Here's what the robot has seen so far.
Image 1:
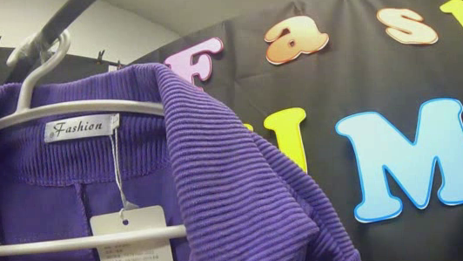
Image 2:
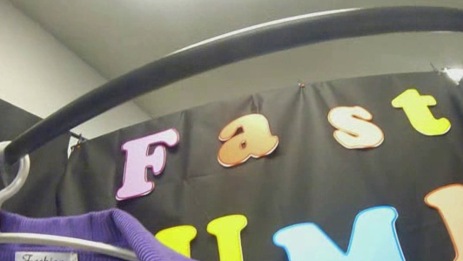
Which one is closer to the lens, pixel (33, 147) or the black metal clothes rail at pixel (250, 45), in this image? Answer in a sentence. The black metal clothes rail at pixel (250, 45) sits closer.
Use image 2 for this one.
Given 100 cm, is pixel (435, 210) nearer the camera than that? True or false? True
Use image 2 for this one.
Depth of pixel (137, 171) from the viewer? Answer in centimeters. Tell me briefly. Approximately 104.9 cm.
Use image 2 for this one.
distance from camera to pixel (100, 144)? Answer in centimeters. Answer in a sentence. It's 123.6 cm away.
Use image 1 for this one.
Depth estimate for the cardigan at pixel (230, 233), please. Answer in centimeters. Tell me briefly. Maybe 11.5 cm.
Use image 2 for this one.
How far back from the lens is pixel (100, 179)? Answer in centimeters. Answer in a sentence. The camera is 107.1 cm from pixel (100, 179).
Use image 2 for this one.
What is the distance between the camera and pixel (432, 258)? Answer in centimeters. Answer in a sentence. It's roughly 49.5 cm from the lens.
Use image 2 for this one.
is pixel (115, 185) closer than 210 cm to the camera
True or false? True
